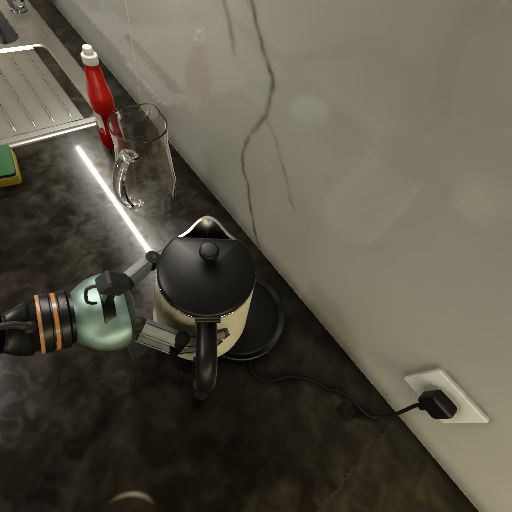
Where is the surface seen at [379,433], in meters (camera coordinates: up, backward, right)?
(-0.329, -0.542, 0.229)

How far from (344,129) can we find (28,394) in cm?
61.7

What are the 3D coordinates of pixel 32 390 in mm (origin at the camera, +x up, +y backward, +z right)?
(-217, -472, -360)

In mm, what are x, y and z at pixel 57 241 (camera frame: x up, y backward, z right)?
(30, -604, -409)

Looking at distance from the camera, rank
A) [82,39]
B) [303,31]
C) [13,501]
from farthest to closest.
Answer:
[82,39] → [13,501] → [303,31]

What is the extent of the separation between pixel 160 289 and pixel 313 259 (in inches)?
12.03

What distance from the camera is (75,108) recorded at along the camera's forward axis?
80.7 cm

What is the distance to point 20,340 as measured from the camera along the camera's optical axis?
25.9 cm

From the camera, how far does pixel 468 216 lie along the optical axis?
302 mm

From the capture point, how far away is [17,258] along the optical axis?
571 mm

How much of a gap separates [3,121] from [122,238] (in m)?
0.467

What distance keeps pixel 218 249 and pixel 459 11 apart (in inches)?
11.76

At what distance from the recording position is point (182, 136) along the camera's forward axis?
0.732 meters

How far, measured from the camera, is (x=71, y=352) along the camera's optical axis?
51.0 cm

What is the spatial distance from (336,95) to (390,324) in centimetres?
34.3

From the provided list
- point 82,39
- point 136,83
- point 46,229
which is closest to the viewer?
point 46,229

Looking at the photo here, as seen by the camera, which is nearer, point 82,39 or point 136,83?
point 136,83

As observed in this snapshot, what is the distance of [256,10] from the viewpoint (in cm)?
38.6

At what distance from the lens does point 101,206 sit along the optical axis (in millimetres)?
666

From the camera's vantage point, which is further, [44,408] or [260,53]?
[44,408]

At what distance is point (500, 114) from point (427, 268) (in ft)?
0.596

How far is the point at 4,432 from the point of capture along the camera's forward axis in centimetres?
44.0

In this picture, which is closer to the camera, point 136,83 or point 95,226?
point 95,226
